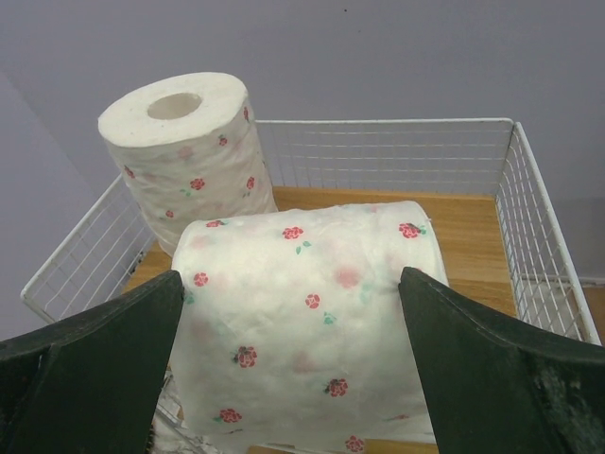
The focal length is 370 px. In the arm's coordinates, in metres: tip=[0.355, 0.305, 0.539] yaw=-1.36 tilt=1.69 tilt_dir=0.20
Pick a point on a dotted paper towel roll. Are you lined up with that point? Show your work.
Dotted paper towel roll: pixel (181, 137)
Spot straight below the gripper: (289, 278)
Gap right in the image ≈ -0.069 m
Gap up in the image ≈ 0.110 m
Image right, in the arm's axes = (cos(yaw), sin(yaw)) = (cos(-1.36), sin(-1.36)) = (0.209, -0.978)
Image up, in the arm's axes = (-sin(yaw), cos(yaw)) = (0.978, 0.209)
Move = gap right × image right + gap up × image up = -0.069 × (0.209, -0.978) + 0.110 × (0.978, 0.209) = (0.093, 0.090) m
Target = tip + move = (0.355, 0.305) + (0.093, 0.090) = (0.448, 0.395) m
Distance to move = √(0.093² + 0.090²) = 0.129 m
Lined up (within 0.02 m)? 0.129 ≥ 0.02, so no
